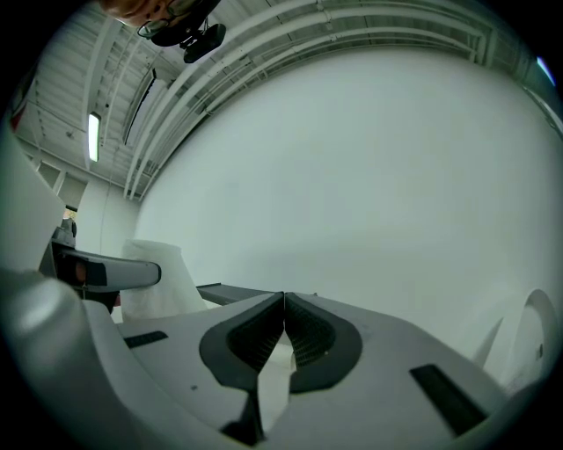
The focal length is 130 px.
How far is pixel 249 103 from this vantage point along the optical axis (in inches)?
29.39

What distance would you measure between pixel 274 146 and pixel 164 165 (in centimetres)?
233.5

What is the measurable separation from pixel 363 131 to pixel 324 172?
0.187m

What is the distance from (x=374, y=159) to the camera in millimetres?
273

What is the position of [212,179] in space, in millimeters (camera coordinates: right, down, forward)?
(-351, -224, 597)

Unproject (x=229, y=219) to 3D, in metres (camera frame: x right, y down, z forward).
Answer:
(-0.188, -0.019, 0.445)

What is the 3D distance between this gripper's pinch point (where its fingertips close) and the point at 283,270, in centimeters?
20.5

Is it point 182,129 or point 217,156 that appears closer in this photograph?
point 217,156

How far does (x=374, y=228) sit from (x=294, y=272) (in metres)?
0.196

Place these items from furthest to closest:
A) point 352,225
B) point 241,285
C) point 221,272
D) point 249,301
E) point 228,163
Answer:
point 228,163, point 221,272, point 241,285, point 352,225, point 249,301

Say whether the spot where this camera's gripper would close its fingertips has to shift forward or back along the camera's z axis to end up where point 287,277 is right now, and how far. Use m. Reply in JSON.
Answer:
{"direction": "forward", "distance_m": 0.189}

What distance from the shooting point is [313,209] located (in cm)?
31.2

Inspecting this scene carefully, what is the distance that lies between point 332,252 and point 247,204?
297 millimetres

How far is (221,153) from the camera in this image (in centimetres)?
64.4

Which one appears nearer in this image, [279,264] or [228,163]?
[279,264]

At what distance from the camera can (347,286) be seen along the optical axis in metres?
0.235

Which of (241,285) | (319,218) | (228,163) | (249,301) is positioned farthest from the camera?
(228,163)

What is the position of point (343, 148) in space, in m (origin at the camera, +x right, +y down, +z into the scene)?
(0.167, -0.212, 0.320)

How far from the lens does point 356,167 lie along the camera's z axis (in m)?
0.290

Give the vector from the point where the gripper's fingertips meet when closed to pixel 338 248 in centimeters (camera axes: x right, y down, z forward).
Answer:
(12.2, -0.4, 15.7)

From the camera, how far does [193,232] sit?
54.7 cm

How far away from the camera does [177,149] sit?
1.481 m

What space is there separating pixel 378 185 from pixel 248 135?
1.968 feet

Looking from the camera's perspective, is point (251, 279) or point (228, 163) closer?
point (251, 279)

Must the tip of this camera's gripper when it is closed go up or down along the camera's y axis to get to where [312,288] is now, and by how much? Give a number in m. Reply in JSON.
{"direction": "down", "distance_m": 0.083}

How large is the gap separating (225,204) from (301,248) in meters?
0.343

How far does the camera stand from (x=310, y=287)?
265mm
